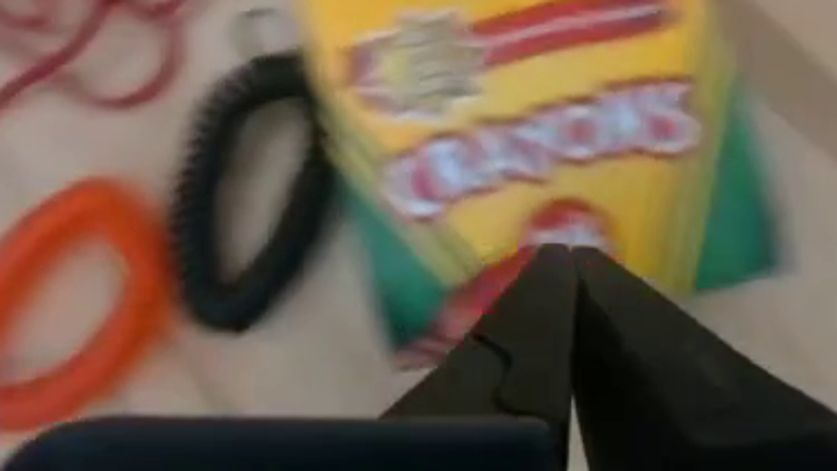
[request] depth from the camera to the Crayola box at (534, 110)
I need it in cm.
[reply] Roughly 12.4 cm from the viewpoint.
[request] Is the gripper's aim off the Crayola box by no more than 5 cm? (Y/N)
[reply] Y
